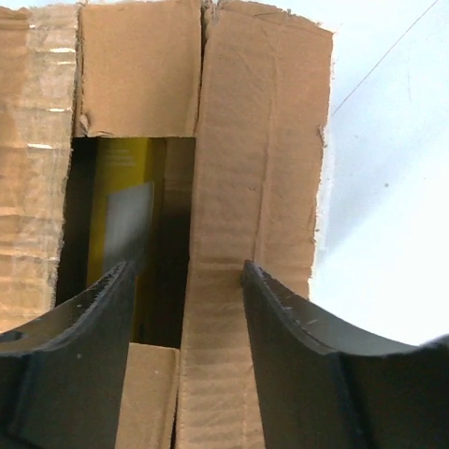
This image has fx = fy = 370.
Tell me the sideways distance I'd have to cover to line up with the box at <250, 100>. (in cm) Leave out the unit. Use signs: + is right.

2.5

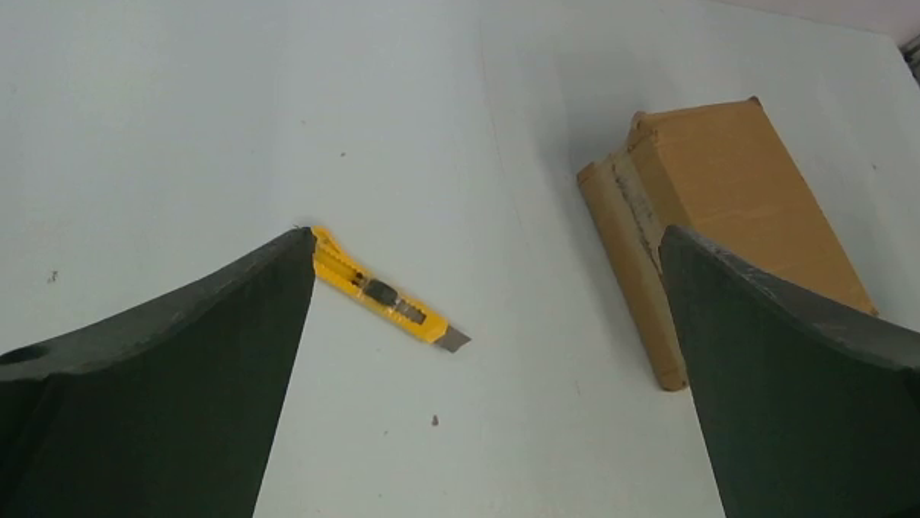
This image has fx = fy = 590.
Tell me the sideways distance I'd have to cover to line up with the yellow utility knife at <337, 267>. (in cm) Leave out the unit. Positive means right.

-11.1

